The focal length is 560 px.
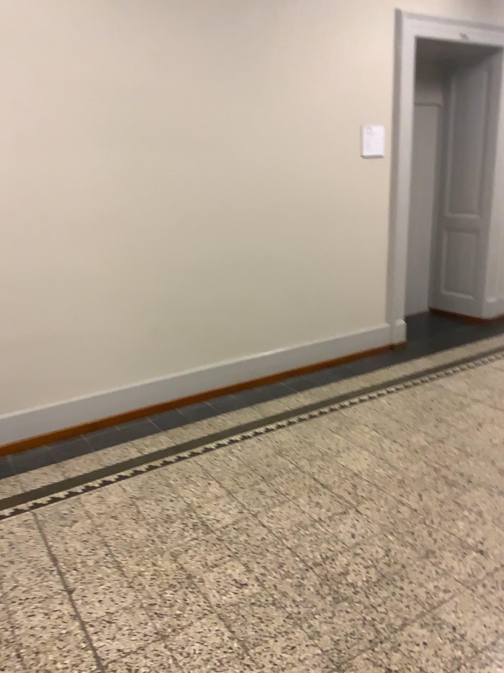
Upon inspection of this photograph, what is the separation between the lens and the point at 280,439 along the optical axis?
3133 mm

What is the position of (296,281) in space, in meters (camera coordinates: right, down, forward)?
(0.33, -0.34, 4.02)

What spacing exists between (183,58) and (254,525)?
8.45 feet

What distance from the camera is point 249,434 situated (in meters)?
3.21

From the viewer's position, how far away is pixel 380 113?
4.09 metres

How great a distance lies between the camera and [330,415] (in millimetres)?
3398

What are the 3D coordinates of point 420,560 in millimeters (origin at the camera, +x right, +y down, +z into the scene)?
(644, 878, 2125)

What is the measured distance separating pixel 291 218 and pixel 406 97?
136 cm

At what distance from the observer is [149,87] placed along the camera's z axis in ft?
10.3

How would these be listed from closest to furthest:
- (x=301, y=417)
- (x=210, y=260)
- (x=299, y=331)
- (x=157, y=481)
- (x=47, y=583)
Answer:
1. (x=47, y=583)
2. (x=157, y=481)
3. (x=301, y=417)
4. (x=210, y=260)
5. (x=299, y=331)

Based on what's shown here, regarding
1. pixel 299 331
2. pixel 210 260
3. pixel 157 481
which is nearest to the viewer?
pixel 157 481

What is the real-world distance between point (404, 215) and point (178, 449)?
2.65 meters

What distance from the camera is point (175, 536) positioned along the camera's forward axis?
2318 millimetres

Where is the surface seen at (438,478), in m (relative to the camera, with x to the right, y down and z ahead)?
(0.89, 0.71, 2.66)

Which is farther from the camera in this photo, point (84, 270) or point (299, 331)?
point (299, 331)

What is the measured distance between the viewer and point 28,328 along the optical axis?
3.07m

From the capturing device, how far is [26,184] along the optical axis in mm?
2904

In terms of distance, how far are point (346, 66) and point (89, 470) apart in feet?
10.2

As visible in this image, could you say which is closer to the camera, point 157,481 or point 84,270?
point 157,481

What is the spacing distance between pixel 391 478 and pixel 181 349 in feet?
5.21

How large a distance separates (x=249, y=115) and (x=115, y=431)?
212 centimetres

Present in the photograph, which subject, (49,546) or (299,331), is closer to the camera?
(49,546)

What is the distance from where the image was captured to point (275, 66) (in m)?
3.56
